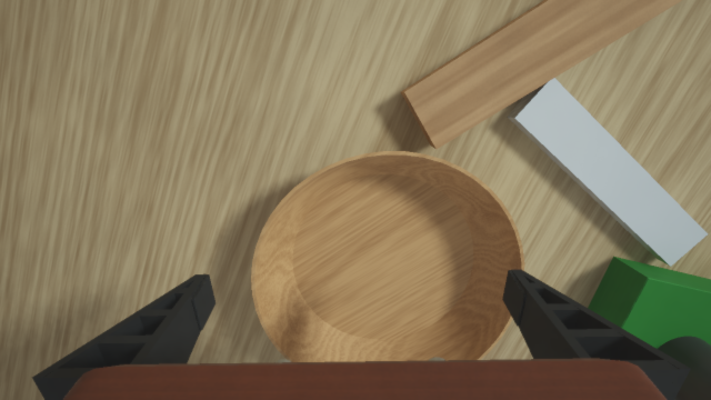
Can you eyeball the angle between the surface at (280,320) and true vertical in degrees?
28 deg
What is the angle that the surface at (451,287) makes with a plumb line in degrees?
90 deg
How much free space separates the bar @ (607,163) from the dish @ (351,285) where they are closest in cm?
4.0 centimetres
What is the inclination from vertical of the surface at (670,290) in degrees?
89 deg
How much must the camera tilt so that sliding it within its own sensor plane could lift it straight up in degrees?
73 deg
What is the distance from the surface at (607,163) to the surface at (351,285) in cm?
15.7 centimetres
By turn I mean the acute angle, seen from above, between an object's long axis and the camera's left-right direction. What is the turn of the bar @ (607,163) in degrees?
40 deg
